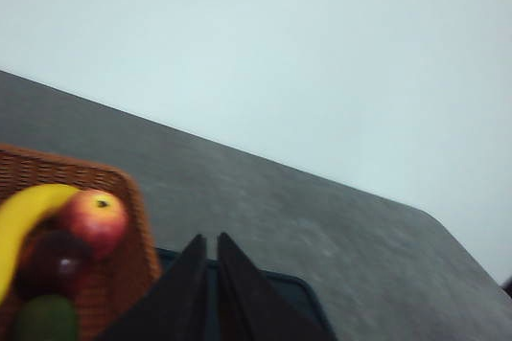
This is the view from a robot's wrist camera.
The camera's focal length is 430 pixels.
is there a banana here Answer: Yes.
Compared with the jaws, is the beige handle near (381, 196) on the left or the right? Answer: The camera can't see the beige handle from here.
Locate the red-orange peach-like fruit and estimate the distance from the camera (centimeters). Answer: (97, 221), 43 cm
